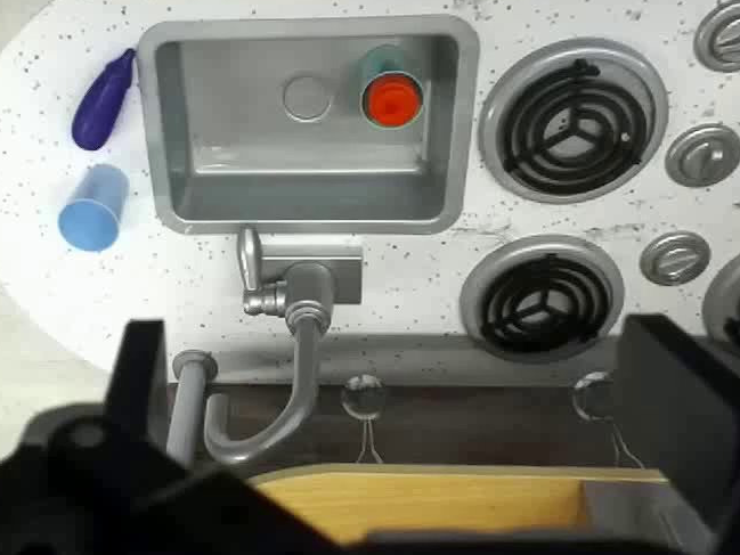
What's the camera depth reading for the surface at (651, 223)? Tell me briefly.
About 27.4 inches.

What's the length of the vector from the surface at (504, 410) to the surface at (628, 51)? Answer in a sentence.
They're about 13.1 inches apart.

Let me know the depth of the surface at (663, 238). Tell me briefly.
27.8 inches or so.

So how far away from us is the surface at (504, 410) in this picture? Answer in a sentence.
I'd say 30.8 inches.

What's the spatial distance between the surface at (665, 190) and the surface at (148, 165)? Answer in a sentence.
I'd say 15.8 inches.

